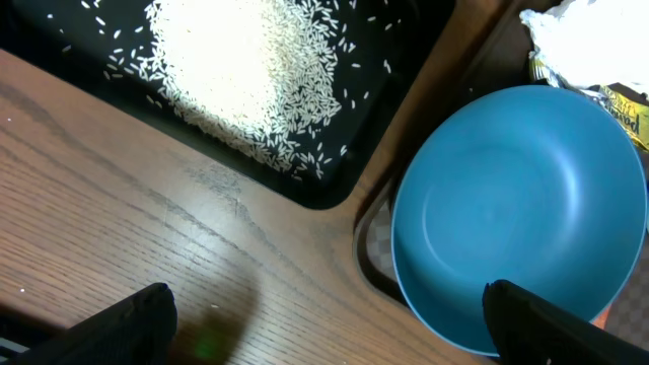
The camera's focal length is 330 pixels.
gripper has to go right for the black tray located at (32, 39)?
no
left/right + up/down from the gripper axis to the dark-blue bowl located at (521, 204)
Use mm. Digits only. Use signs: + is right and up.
(170, -69)
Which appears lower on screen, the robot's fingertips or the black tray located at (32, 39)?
the robot's fingertips
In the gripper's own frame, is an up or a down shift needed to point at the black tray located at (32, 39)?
up
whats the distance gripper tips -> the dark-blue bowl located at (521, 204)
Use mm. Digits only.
255
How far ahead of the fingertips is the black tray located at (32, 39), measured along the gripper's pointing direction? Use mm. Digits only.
171
